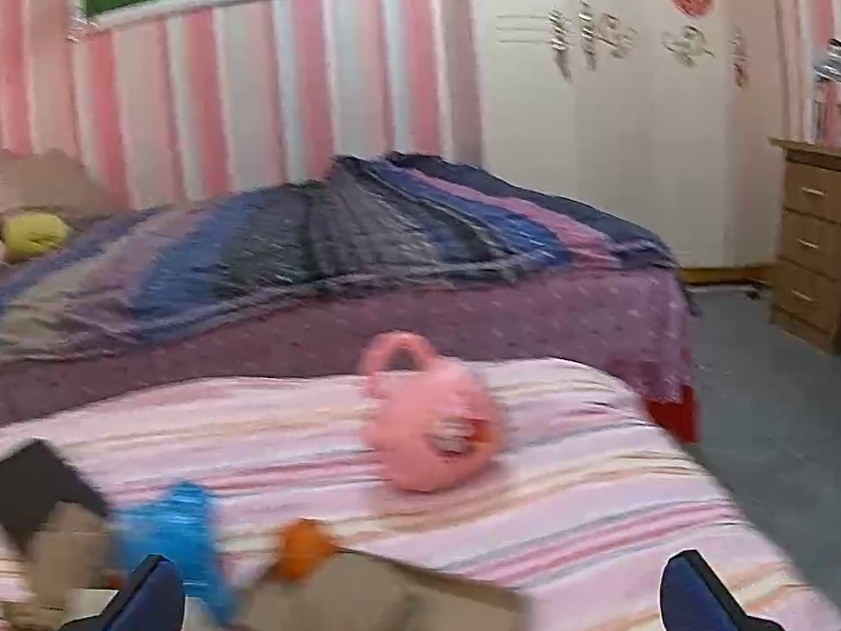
What's the z-distance of the pink mug from the camera?
Answer:
Approx. 13.8 in
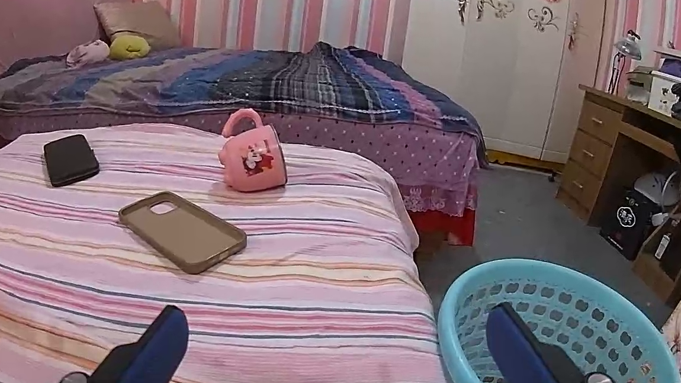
What's the z-distance of the pink Minnie mug from the camera?
Answer:
Approx. 16.4 in
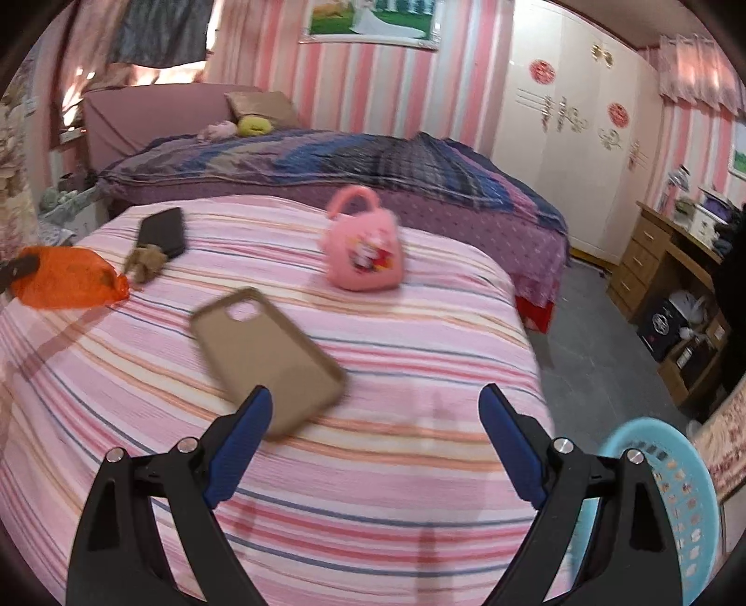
What's the z-distance of the pink Minnie mug from the camera?
Answer:
Approx. 9.8 in
